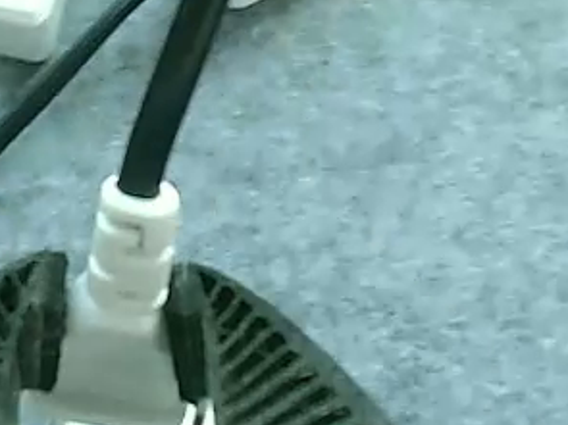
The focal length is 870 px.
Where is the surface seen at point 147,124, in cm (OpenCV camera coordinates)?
(-1.7, -1.1, 10.5)

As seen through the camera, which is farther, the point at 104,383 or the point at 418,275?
the point at 418,275

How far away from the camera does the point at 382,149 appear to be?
18.8 cm

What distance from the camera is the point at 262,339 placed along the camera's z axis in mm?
111

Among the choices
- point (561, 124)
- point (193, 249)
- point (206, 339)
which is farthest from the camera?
point (561, 124)

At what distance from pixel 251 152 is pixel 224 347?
7.9 centimetres

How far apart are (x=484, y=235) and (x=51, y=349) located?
10.1cm

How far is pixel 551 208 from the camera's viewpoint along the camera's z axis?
18.9cm

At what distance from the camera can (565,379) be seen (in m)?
0.177

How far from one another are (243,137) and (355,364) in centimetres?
5.1

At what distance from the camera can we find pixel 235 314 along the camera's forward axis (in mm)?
117

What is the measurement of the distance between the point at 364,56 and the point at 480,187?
38 millimetres

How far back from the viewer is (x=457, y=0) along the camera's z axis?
20.4cm

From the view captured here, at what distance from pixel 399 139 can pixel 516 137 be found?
0.025 meters

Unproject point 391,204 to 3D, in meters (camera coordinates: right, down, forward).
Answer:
(0.022, -0.002, 0.184)

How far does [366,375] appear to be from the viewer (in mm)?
172

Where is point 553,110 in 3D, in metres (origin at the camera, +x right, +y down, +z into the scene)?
(0.058, -0.023, 0.197)

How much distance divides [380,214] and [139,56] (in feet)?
0.204

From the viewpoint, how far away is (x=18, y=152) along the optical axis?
177mm

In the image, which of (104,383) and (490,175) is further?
(490,175)

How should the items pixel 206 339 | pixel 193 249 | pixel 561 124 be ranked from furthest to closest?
1. pixel 561 124
2. pixel 193 249
3. pixel 206 339

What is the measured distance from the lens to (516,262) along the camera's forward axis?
0.184m

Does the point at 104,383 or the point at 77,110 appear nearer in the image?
the point at 104,383
